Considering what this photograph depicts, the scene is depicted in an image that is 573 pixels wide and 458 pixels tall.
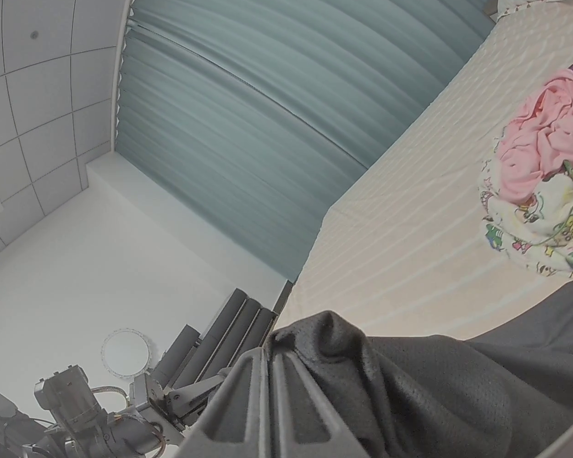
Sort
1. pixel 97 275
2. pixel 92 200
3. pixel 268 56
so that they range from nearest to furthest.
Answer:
pixel 268 56, pixel 97 275, pixel 92 200

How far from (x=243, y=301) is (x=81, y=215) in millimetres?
2240

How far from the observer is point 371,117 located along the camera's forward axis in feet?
4.937

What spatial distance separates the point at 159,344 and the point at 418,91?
119.26 inches

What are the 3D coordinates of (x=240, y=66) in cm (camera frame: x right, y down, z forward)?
(-31.9, -122.2, 155.0)

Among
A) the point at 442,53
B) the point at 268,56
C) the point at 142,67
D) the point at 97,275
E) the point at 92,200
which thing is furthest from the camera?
the point at 92,200

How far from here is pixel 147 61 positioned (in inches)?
66.83

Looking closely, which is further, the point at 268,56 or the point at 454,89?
the point at 268,56

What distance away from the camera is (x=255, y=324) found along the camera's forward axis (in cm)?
240.5

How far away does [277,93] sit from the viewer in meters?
1.611

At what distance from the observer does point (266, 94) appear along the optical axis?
1632mm

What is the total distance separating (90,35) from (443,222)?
2730 millimetres

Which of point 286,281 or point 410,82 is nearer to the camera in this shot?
point 410,82

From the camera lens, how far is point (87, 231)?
2208mm

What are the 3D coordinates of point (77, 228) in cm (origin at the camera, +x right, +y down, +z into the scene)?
(-243.3, -0.2, 215.3)

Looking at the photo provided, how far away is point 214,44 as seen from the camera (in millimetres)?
1485

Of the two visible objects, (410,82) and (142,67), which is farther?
(142,67)

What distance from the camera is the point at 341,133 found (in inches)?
64.83

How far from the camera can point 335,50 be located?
1.307 meters

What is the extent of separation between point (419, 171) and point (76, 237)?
10.392 feet

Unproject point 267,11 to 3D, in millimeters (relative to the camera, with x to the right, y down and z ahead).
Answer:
(-88, -1464, 1246)

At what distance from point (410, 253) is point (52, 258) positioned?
3.131 metres

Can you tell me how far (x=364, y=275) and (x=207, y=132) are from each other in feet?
6.301
